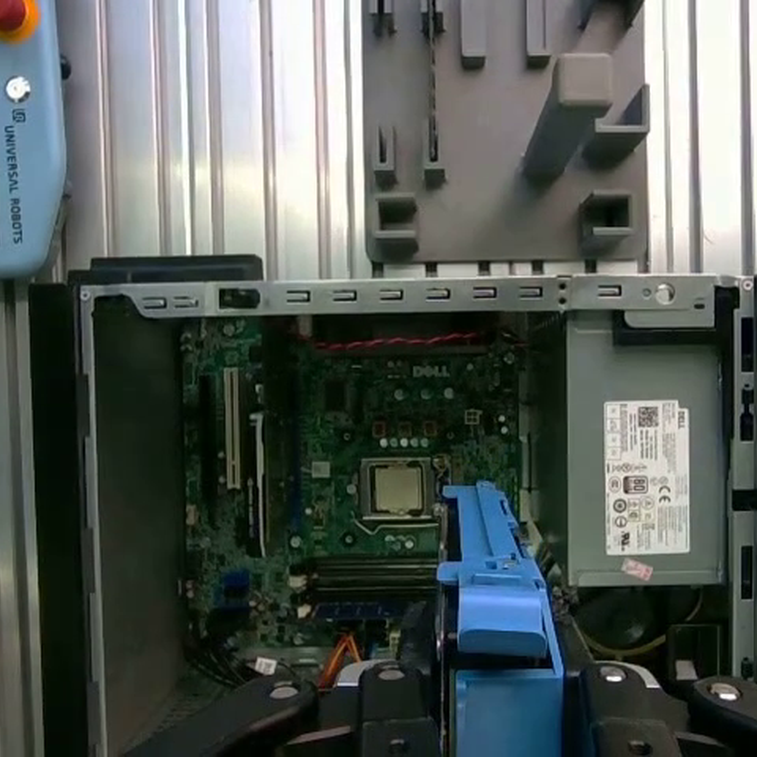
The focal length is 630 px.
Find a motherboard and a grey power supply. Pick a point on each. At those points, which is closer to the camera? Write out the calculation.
Motherboard: pixel (396, 458), depth ≈ 44.9 cm
Grey power supply: pixel (648, 491), depth ≈ 31.2 cm
Compare the depths: 31.2 < 44.9
Closer to the camera: grey power supply
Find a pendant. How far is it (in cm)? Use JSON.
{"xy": [2, 142], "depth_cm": 42.0}
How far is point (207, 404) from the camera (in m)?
0.444
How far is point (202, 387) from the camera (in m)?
0.443
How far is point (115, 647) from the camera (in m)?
0.321
